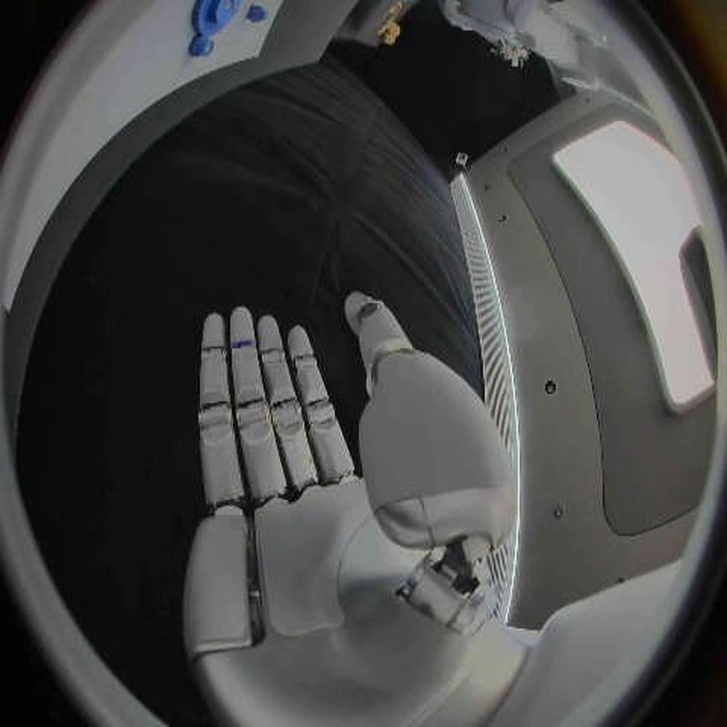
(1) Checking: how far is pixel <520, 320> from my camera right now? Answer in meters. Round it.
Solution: 1.23
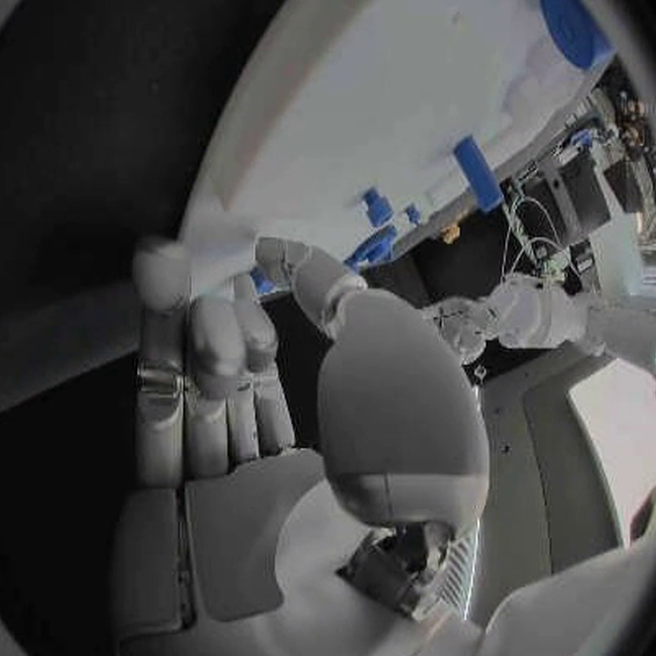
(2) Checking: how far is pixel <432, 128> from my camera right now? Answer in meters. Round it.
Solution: 0.08
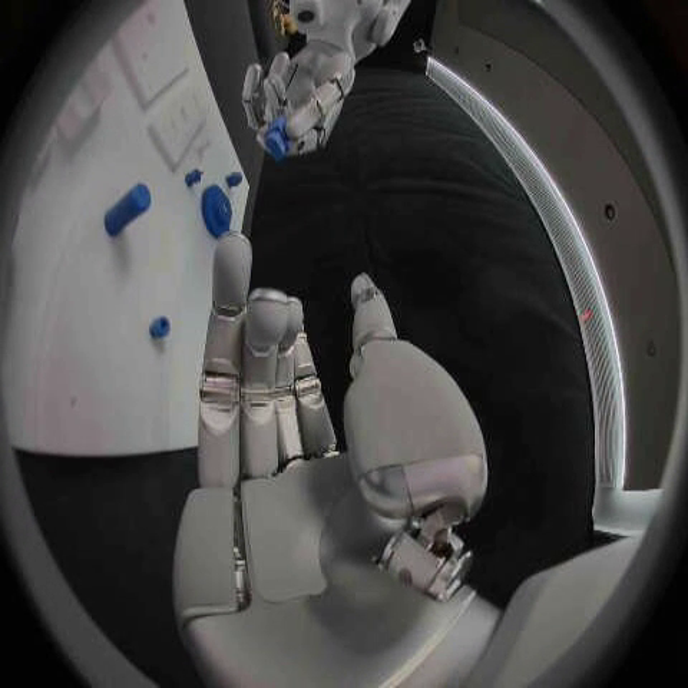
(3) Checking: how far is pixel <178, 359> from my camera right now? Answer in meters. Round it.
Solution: 0.16
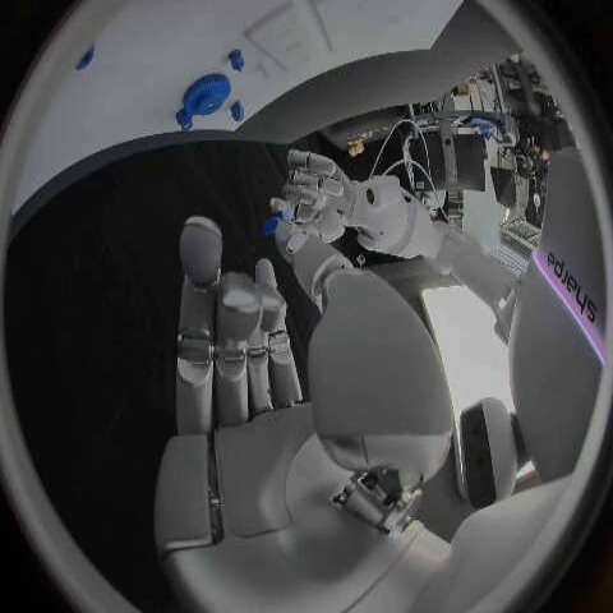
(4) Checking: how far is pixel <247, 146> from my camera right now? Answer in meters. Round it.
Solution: 0.94
